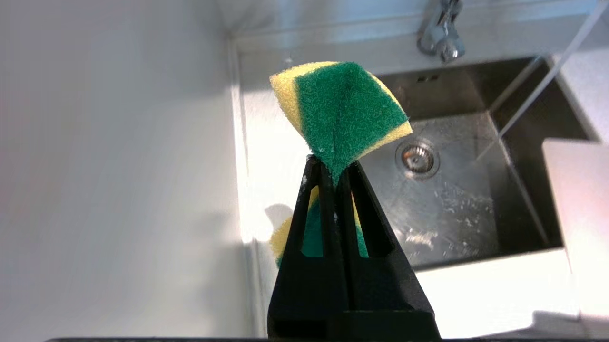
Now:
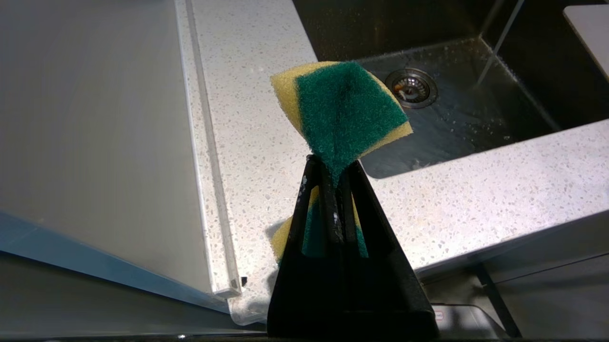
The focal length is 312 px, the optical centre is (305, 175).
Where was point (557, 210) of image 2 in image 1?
[487, 321]
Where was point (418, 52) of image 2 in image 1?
[430, 124]
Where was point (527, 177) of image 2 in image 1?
[472, 292]
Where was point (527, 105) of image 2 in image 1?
[515, 186]
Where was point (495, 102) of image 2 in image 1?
[487, 181]
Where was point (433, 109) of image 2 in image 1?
[432, 181]
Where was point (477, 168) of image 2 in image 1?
[438, 281]
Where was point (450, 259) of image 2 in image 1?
out of view
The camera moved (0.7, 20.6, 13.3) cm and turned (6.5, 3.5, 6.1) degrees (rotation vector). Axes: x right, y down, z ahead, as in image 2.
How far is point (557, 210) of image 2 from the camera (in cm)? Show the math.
In image 1: (487, 321)
Lens distortion: small
Without the rotation = (487, 321) rotated by (-6.5, -3.5, -6.1) degrees = (488, 340)
Shift in y = 340 − 210 = 130 px
Pixels from centre = 340 − 175 = 165 px
Depth = (focal length × move down − pixels from centre × move ahead) ÷ shift = (312 × 20.6 − 165 × 13.3) ÷ 130 = (6427.2 − 2194.5) ÷ 130 = 4232.7 ÷ 130 = 32.6 cm
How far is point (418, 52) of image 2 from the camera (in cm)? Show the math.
In image 1: (430, 124)
Lens distortion: small
Without the rotation = (430, 124) rotated by (-6.5, -3.5, -6.1) degrees = (403, 149)
Shift in y = 149 − 52 = 97 px
Pixels from centre = 149 − 175 = -26 px
Depth = (focal length × move down − pixels from centre × move ahead) ÷ shift = (312 × 20.6 − (-26) × 13.3) ÷ 97 = (6427.2 − (-345.8)) ÷ 97 = 6773 ÷ 97 = 69.8 cm
